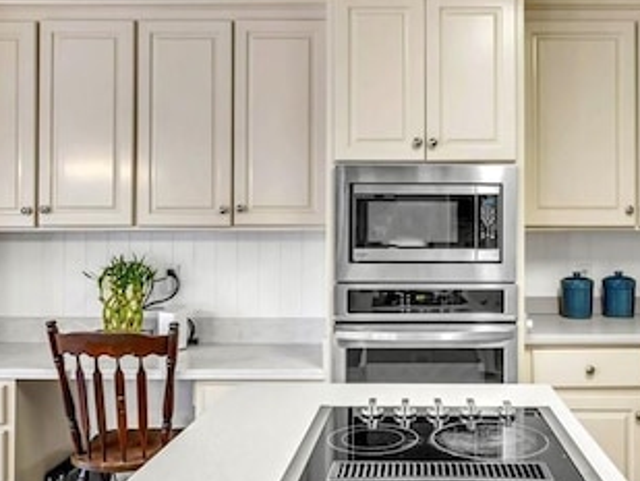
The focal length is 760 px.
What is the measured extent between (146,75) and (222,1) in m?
0.46

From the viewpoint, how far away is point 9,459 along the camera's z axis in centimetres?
317

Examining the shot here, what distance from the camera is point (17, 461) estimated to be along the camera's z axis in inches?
126

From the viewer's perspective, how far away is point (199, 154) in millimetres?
3349

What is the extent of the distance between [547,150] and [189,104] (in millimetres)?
1560

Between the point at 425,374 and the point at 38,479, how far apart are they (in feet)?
5.65

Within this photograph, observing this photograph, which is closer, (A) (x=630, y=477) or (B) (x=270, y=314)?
(A) (x=630, y=477)

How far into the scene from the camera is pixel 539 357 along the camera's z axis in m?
2.91

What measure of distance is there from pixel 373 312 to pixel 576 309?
3.26ft

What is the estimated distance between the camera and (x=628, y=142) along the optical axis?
311 centimetres

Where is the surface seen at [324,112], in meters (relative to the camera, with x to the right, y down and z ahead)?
(0.03, -0.55, 3.25)

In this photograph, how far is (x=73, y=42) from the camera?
3.41 m

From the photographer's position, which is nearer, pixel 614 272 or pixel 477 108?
pixel 477 108

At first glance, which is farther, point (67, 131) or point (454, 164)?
point (67, 131)

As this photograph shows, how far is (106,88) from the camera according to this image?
340 cm

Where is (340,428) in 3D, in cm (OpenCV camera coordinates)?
(5, 39, 160)

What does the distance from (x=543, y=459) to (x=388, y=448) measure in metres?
0.29

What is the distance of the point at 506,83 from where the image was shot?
287cm

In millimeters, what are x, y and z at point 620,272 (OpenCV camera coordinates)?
(1383, 149, 3340)

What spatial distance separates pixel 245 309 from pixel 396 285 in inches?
37.7

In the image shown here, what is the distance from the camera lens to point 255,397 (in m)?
1.92
